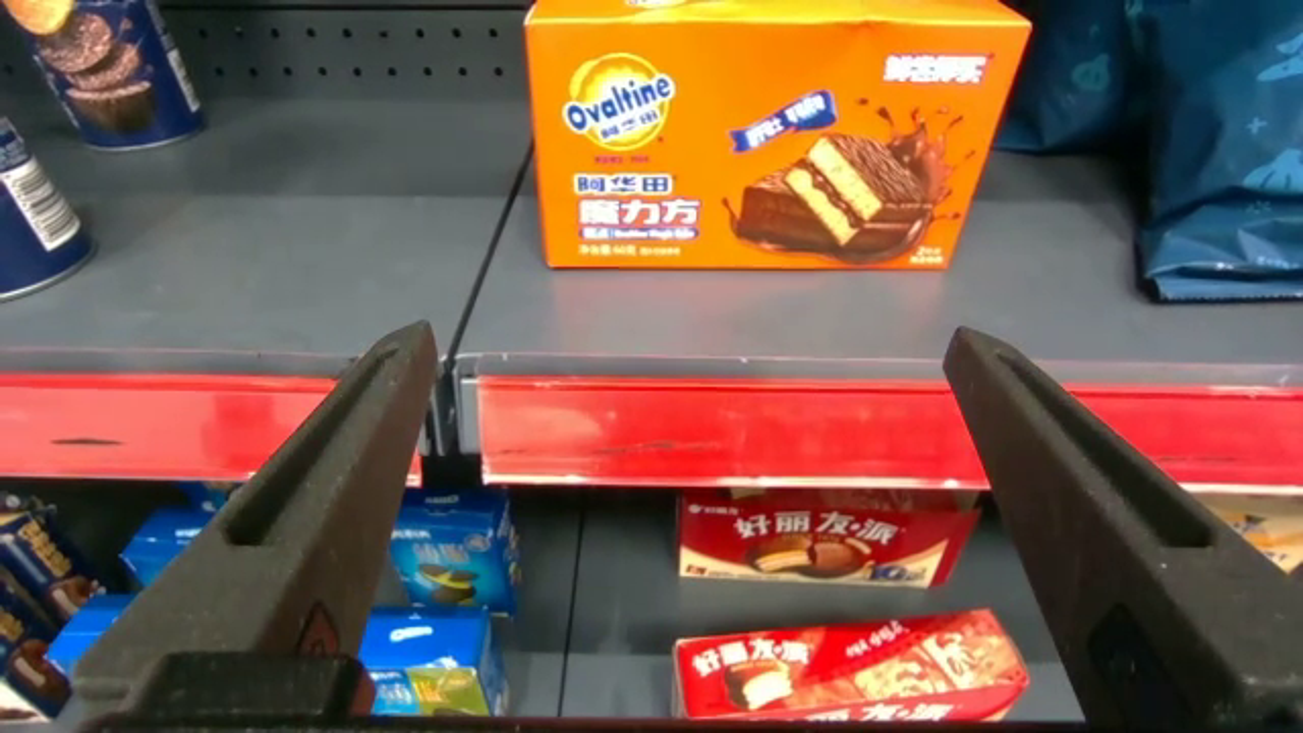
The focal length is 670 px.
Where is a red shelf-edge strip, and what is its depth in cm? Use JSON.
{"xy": [92, 426], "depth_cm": 24.7}
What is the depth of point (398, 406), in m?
0.10
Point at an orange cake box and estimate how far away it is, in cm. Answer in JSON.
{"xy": [766, 129], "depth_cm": 24.3}
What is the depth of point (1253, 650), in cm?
6.4
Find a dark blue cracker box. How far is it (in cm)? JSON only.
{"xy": [455, 546], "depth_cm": 52.8}
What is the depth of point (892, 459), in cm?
24.4
